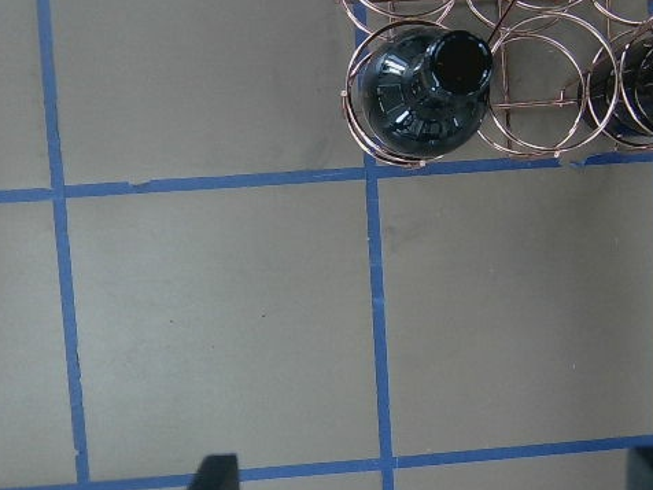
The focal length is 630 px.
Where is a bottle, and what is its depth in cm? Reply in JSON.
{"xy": [425, 78], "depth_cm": 25.8}
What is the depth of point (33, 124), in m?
0.492
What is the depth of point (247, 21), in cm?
49.7
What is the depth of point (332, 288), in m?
0.515
